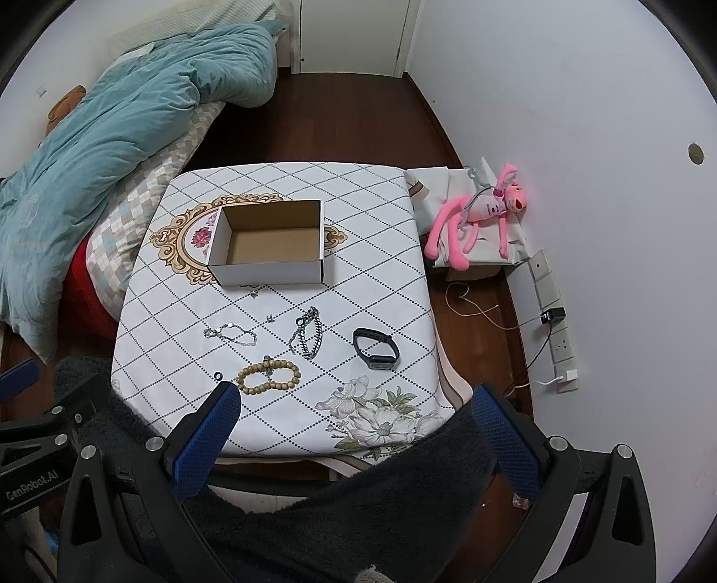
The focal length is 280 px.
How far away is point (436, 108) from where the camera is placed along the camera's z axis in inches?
52.34

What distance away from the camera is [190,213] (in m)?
0.483

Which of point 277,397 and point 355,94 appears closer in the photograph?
point 277,397

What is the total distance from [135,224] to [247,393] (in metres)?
0.469

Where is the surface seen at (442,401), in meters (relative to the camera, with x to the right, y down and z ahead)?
(0.139, 0.155, 0.415)

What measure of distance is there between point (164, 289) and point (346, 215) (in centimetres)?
37.2

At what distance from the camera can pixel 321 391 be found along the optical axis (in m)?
0.384

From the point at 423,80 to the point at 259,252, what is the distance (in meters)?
1.870

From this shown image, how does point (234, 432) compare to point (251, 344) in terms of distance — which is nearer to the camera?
point (234, 432)

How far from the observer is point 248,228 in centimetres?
46.6

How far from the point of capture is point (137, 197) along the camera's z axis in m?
0.464

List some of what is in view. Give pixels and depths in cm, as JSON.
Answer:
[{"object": "pink plush toy", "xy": [479, 215], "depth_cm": 83.1}]

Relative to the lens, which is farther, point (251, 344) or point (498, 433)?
point (251, 344)

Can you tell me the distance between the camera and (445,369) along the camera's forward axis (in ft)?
1.547

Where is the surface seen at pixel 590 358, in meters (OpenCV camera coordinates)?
(0.616, 0.140, 0.524)

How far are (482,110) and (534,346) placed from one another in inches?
38.48

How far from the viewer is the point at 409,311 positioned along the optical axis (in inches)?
17.49

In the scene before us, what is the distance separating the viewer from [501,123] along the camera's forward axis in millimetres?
779
